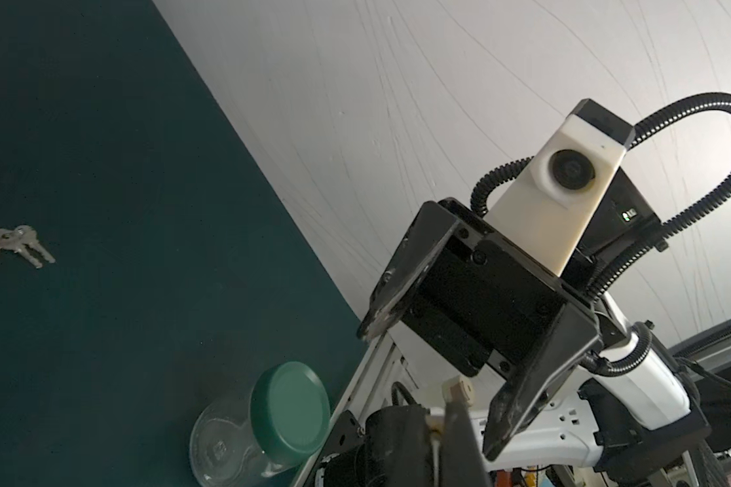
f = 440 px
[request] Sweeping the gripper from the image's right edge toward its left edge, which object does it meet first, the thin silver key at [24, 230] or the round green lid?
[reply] the round green lid
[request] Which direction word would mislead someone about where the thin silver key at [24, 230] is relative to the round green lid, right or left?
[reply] right
